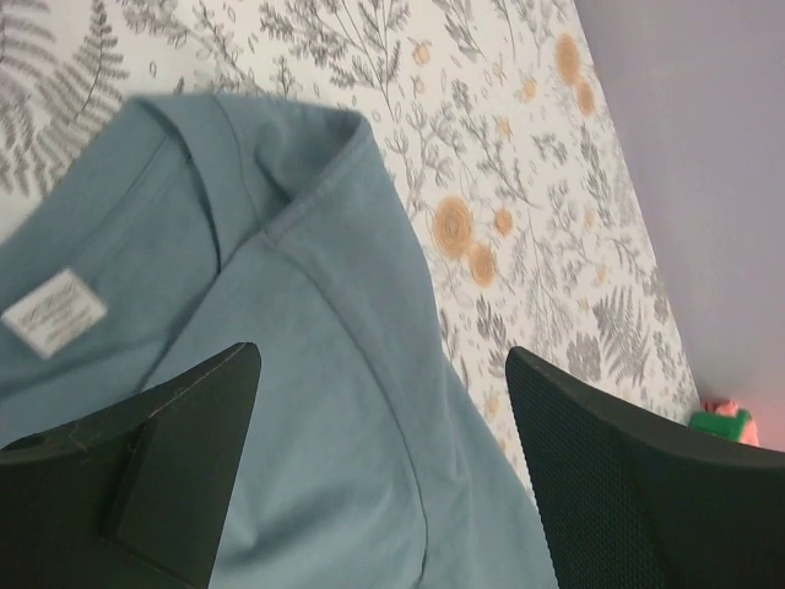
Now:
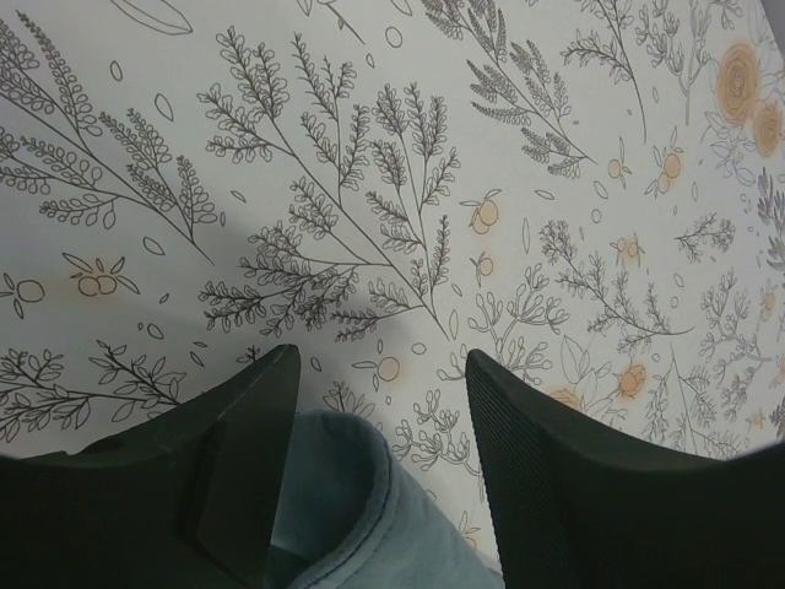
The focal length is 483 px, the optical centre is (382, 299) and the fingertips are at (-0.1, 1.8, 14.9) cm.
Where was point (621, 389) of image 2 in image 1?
[496, 223]
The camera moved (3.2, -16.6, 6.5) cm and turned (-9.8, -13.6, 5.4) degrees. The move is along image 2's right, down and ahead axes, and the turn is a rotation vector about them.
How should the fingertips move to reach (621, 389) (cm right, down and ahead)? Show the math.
In image 1: (496, 223)
Lens distortion: small
Corrected for the turn = (496, 223) rotated by (9.8, 13.6, -5.4) degrees = (623, 105)
Shift in y = 105 - 389 = -284 px
Pixels from centre = 105 - 299 = -194 px
Depth = (focal length * move down - pixels from centre * move ahead) / shift = (483 * (-16.6) - (-194) * 6.5) / (-284) = (-8017.8 - (-1261)) / (-284) = -6756.8 / (-284) = 23.8 cm
Right of the camera = (x - centre x) * depth / focal length = (621 - 382) * 23.8 / 483 = 11.8 cm
Down from the camera = (y - centre y) * depth / focal length = (389 - 299) * 23.8 / 483 = 4.4 cm
From the fingertips = (right, down, depth) - fingertips = (11.8, 4.4, 23.8) - (-0.1, 1.8, 14.9) = (11.9, 2.6, 8.9) cm
Between the fingers? no
